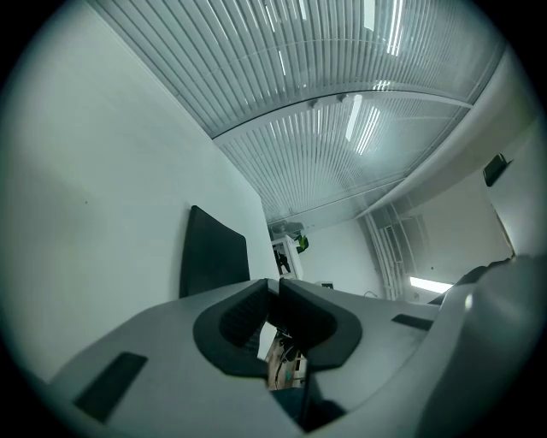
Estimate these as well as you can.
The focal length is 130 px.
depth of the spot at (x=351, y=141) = 0.606m
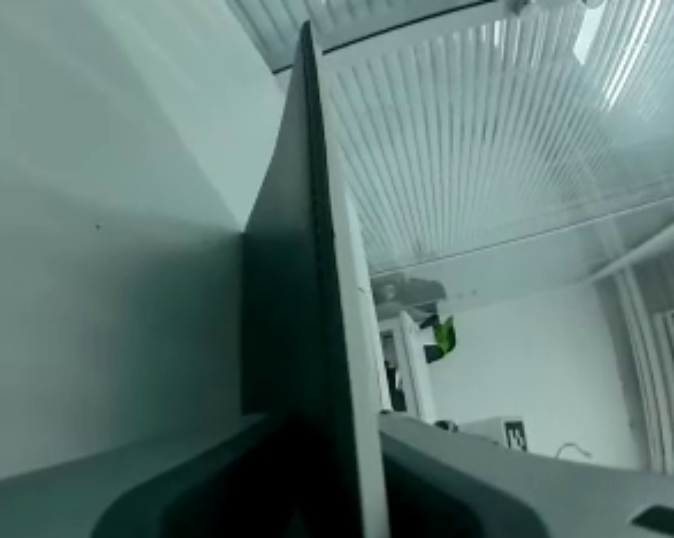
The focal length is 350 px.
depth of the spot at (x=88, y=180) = 0.134m
